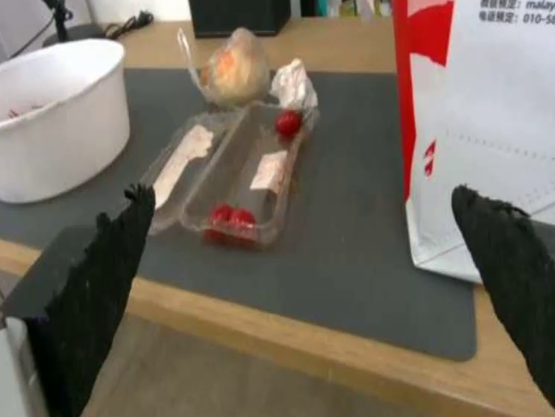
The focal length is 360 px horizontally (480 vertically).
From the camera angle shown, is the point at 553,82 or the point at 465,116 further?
the point at 465,116

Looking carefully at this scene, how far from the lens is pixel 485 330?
0.888 ft

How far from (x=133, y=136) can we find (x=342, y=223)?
347 mm

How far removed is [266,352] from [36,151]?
1.067ft

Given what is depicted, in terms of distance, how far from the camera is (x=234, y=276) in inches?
13.19

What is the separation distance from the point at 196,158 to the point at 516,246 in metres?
0.397

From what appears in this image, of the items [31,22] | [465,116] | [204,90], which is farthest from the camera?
[31,22]

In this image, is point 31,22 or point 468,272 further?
point 31,22

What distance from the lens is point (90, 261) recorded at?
0.085 meters

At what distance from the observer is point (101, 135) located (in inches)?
18.29

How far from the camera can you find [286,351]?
29.0cm

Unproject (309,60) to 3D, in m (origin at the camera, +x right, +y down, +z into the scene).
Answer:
(0.060, -0.202, 0.659)

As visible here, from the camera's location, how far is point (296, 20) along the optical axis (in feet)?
2.725

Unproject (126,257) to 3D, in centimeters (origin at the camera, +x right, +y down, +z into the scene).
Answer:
(-4.2, 1.0, 10.2)

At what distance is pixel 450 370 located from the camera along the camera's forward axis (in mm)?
256

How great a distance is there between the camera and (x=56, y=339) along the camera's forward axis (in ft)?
0.237

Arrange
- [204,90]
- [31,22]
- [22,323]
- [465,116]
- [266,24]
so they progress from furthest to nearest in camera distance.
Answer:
[31,22], [266,24], [204,90], [465,116], [22,323]

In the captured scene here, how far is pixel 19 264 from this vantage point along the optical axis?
1.285ft

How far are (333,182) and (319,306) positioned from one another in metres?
0.137

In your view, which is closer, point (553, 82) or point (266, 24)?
point (553, 82)

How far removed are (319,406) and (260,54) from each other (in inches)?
31.92

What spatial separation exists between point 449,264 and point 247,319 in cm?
16.8

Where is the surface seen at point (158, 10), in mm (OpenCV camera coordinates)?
(-328, -409, 995)
